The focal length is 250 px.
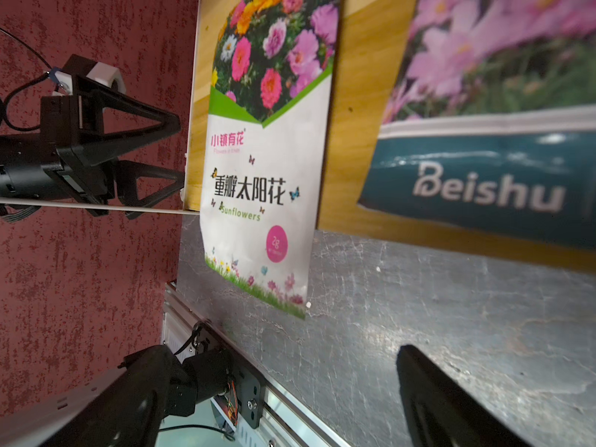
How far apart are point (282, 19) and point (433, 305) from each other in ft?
0.73

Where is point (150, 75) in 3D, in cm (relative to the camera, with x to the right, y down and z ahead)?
(-34.7, -32.5, 55.6)

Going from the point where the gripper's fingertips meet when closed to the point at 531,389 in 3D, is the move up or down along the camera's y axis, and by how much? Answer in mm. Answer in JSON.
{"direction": "down", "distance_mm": 55}

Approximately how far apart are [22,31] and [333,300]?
67.0 centimetres

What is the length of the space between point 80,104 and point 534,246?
0.26 meters

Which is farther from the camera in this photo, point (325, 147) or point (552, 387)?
point (552, 387)

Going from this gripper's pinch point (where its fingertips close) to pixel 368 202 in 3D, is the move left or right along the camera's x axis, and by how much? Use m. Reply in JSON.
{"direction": "right", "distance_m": 0.028}

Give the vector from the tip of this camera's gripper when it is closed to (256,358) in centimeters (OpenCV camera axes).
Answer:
(-5.6, 13.9, 27.9)

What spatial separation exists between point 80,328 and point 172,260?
226mm

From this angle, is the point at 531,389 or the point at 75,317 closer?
the point at 531,389

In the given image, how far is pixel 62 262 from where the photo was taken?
47.7 centimetres

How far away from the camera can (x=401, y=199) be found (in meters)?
0.07

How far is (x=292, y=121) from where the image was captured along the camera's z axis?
0.11 m

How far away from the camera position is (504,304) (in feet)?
0.63

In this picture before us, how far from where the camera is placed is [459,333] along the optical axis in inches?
8.25

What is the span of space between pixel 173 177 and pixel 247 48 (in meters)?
0.21

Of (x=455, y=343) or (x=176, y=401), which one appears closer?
(x=455, y=343)

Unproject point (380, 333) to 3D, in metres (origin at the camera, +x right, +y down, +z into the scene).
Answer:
(0.079, 0.099, 0.252)

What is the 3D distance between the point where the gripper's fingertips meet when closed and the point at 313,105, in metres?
0.10

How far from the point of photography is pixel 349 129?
90mm

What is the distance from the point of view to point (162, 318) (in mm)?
641

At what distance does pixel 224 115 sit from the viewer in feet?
0.48

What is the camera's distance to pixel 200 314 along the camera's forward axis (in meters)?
0.50

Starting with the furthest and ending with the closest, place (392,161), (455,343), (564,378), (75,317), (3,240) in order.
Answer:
(75,317) > (3,240) > (455,343) > (564,378) > (392,161)

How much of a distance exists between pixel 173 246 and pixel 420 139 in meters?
0.68

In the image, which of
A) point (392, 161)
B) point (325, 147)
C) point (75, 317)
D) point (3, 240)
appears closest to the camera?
point (392, 161)

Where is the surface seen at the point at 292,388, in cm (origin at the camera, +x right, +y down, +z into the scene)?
(-0.9, 19.8, 32.6)
